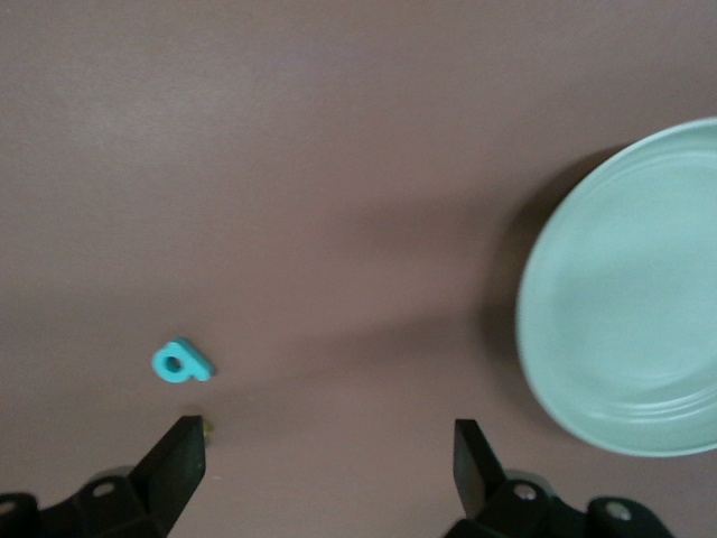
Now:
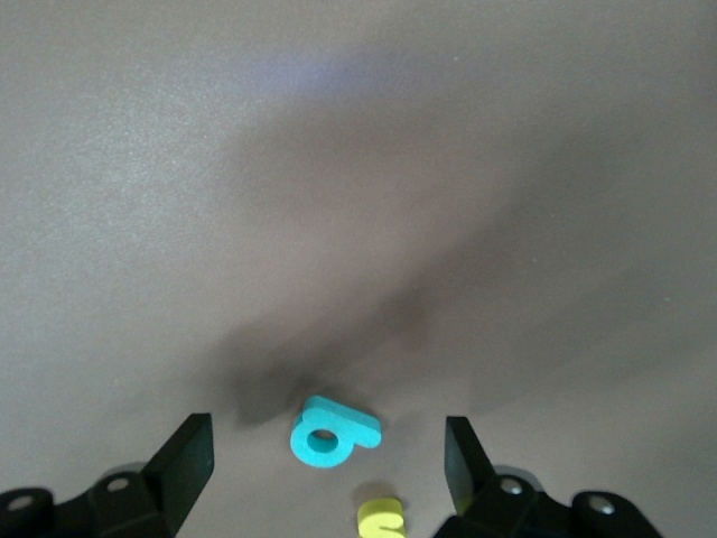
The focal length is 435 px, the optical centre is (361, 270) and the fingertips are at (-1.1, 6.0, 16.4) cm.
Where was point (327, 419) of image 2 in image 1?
[181, 353]
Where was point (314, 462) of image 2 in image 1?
[162, 375]
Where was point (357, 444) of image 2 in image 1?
[193, 375]
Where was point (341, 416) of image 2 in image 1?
[190, 354]
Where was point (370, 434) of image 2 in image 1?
[203, 373]
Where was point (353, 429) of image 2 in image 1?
[194, 366]
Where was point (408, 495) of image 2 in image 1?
[214, 421]
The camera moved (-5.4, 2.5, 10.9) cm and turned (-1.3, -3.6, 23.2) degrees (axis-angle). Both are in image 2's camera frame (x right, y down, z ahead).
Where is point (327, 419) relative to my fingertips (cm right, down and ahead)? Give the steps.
Same point in image 1: (181, 353)
Lens distortion: small
With the camera's turn undone = (181, 353) rotated by (1.3, 3.6, -23.2) degrees = (256, 399)
Disparity in x = 256 − 327 = -71 px
Pixels from centre = 256 − 361 = -105 px
Depth = (focal length × move right − pixels from centre × move ahead) ÷ disparity = (435 × (-5.4) − (-105) × 10.9) ÷ (-71) = (-2349 − (-1144.5)) ÷ (-71) = -1204.5 ÷ (-71) = 17.0 cm
Right of the camera = (x − centre x) × depth ÷ focal length = (327 − 361) × 17.0 ÷ 435 = -1.3 cm
Down from the camera = (y − centre y) × depth ÷ focal length = (419 − 270) × 17.0 ÷ 435 = 5.8 cm
Offset = (right, down, depth) − fingertips = (-1.3, 5.8, 17.0) − (-1.1, 6.0, 16.4) = (-0.2, -0.2, 0.6) cm
Would the fingertips close on that exact spot? maybe
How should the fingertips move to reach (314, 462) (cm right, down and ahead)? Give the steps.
Same point in image 1: (162, 375)
Lens distortion: small
With the camera's turn undone = (162, 375) rotated by (1.3, 3.6, -23.2) degrees = (248, 425)
Disparity in x = 248 − 314 = -66 px
Pixels from centre = 248 − 361 = -113 px
Depth = (focal length × move right − pixels from centre × move ahead) ÷ disparity = (435 × (-5.4) − (-113) × 10.9) ÷ (-66) = (-2349 − (-1231.7)) ÷ (-66) = -1117.3 ÷ (-66) = 16.9 cm
Right of the camera = (x − centre x) × depth ÷ focal length = (314 − 361) × 16.9 ÷ 435 = -1.8 cm
Down from the camera = (y − centre y) × depth ÷ focal length = (462 − 270) × 16.9 ÷ 435 = 7.5 cm
Offset = (right, down, depth) − fingertips = (-1.8, 7.5, 16.9) − (-1.1, 6.0, 16.4) = (-0.7, 1.5, 0.5) cm
Would the fingertips close on that exact spot? maybe
